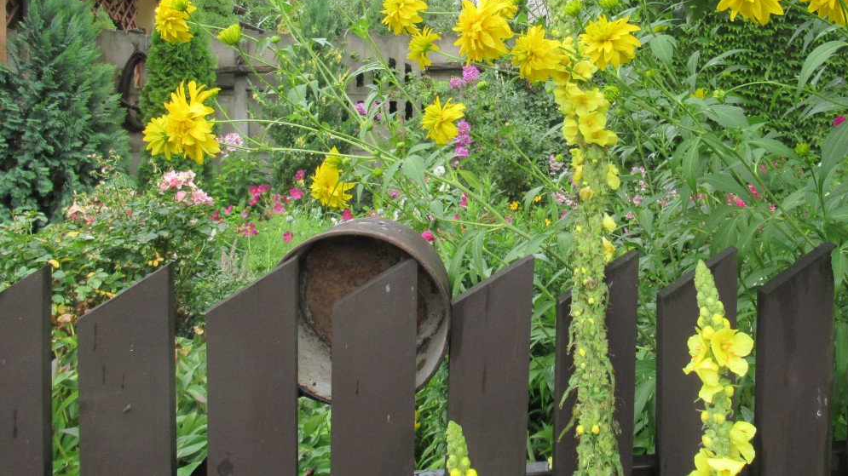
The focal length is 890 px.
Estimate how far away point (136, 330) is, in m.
0.874
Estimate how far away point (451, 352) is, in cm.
91.1
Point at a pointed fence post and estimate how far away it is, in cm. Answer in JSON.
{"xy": [492, 367], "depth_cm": 91.4}
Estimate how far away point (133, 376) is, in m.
0.882
